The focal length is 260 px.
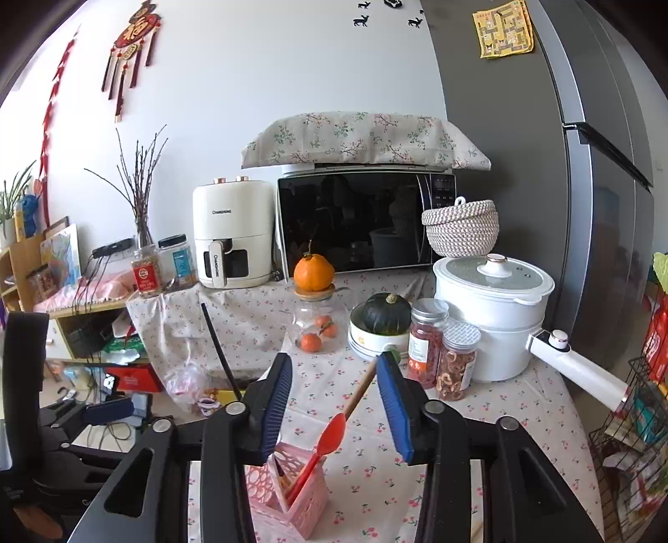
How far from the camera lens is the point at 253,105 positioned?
2.283 ft

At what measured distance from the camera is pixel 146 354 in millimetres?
669

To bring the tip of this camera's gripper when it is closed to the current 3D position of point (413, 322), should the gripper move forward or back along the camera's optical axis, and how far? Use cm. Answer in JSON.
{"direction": "forward", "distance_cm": 25.0}

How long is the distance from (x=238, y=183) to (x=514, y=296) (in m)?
0.641

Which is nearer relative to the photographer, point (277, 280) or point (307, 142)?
point (307, 142)

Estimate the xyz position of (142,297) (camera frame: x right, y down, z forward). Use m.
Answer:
(-0.587, 0.009, 0.619)

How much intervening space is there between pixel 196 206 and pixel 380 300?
540mm

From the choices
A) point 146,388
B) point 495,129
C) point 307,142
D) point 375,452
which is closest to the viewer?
point 375,452

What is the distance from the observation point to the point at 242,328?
673 millimetres

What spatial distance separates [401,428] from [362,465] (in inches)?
10.87

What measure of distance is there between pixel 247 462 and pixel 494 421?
0.390 metres

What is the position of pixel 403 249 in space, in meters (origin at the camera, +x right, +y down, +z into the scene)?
(0.171, -0.113, 0.634)

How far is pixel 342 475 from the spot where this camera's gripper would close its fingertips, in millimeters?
238

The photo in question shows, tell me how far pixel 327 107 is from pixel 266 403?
95.5 centimetres

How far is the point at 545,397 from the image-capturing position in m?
0.311

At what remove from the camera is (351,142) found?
49.6cm

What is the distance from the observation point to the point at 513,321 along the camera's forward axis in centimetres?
31.8

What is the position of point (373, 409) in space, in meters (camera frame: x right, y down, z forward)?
(0.058, 0.181, 0.373)

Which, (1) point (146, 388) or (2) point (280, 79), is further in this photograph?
(1) point (146, 388)

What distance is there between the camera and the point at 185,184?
2.497 feet

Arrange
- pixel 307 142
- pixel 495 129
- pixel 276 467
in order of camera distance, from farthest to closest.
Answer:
pixel 495 129
pixel 307 142
pixel 276 467

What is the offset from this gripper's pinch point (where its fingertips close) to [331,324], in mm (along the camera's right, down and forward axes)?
(-12, 31, 444)

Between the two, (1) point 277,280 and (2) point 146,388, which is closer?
(1) point 277,280

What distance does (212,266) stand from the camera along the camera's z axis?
576 mm

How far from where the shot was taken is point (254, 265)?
661 mm

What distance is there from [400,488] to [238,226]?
64.2cm

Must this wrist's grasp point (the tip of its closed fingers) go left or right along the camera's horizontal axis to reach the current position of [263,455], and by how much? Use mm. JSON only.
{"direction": "left", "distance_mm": 23}
